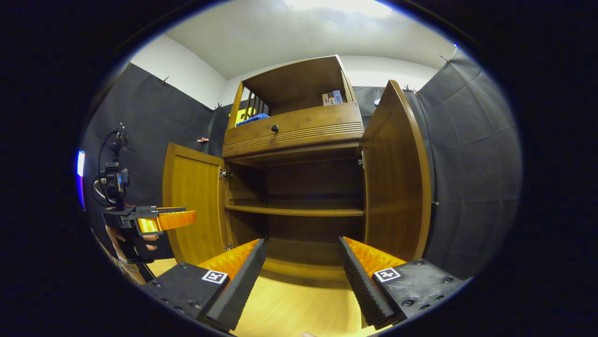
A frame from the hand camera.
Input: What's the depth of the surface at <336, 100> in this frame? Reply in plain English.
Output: About 67.3 cm from the camera.
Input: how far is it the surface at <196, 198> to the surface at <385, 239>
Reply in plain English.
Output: Roughly 55.6 cm in a straight line.
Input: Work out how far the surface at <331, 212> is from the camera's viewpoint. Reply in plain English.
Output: The camera is 42.4 cm from the surface at <331, 212>.
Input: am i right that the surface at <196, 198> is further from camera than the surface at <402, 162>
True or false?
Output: true
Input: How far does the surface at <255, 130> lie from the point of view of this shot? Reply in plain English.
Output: Estimated at 53.5 cm.
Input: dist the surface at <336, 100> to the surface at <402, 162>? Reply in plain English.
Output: About 65.7 cm.
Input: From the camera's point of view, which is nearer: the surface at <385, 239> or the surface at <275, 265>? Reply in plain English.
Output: Looks like the surface at <385, 239>.
